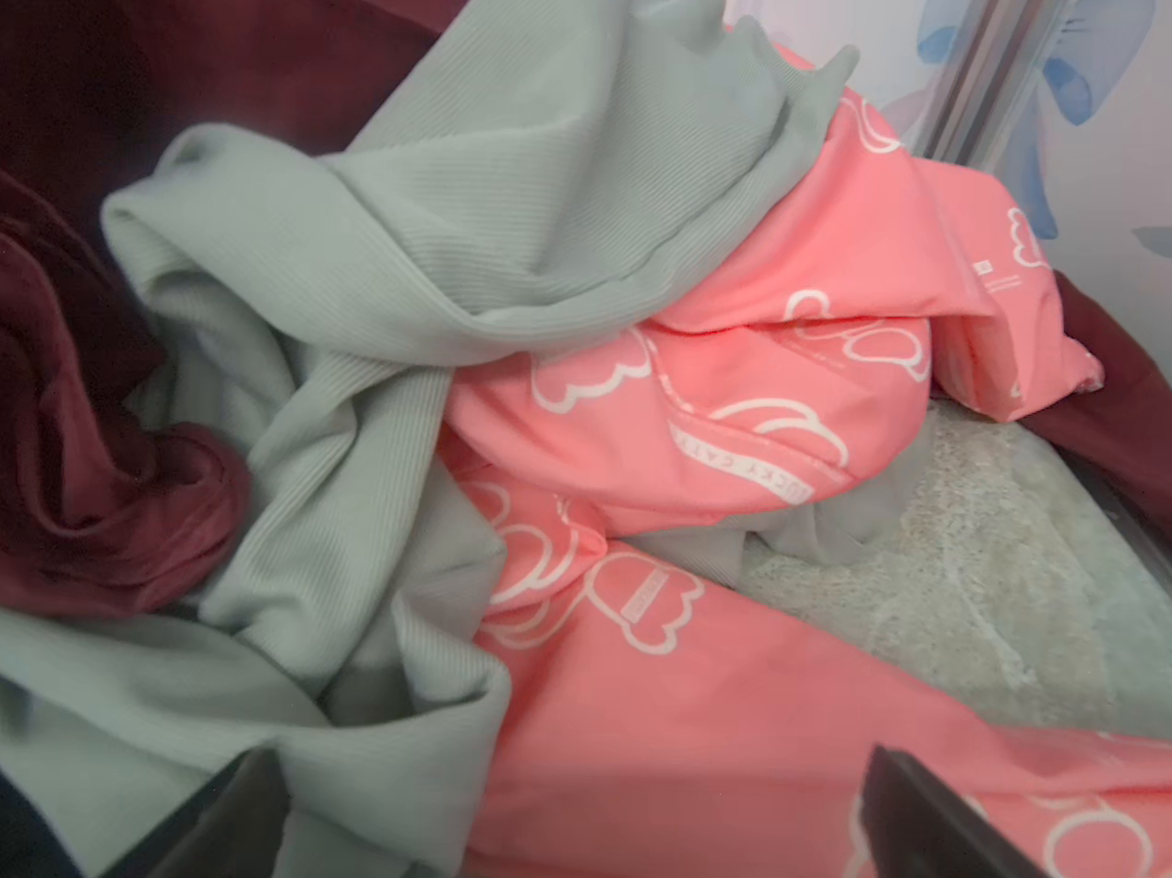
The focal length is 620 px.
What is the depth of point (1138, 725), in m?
0.188
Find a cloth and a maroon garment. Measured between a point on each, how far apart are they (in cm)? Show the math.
Cloth: pixel (469, 241), depth ≈ 10.3 cm
Maroon garment: pixel (1128, 429), depth ≈ 25.7 cm
Offset across the image ≈ 25.0 cm
Depth offset = 25.7 - 10.3 = 15.4 cm
Total distance = sqrt(offset across the image^2 + depth offset^2) = sqrt(25.0^2 + 15.4^2) = 29.4 cm
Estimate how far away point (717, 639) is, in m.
0.146
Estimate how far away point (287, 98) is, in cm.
12.3
